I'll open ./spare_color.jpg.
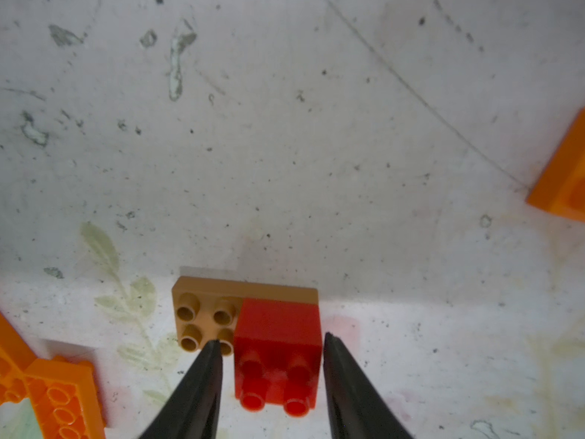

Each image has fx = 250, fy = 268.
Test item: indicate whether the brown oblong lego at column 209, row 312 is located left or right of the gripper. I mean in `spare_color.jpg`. left
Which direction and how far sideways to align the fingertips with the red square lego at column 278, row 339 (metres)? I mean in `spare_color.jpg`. 0.002 meters right
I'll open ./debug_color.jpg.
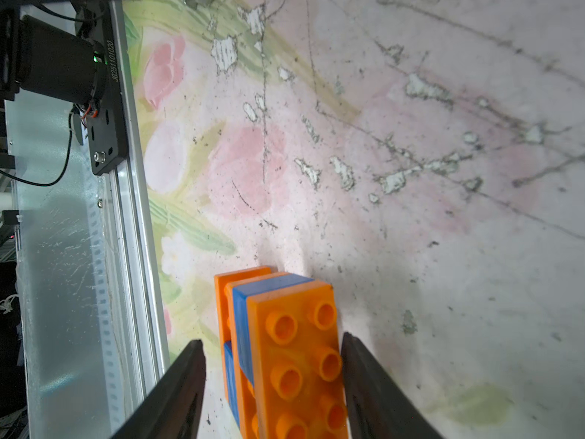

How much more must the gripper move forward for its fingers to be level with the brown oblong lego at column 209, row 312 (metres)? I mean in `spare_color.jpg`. 0.016 meters
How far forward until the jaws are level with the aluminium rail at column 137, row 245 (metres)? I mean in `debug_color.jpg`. 0.148 meters
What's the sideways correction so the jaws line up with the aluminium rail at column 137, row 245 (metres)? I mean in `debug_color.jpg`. 0.135 meters left
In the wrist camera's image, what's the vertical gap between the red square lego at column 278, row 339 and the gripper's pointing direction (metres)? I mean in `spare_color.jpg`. 0.009 meters up
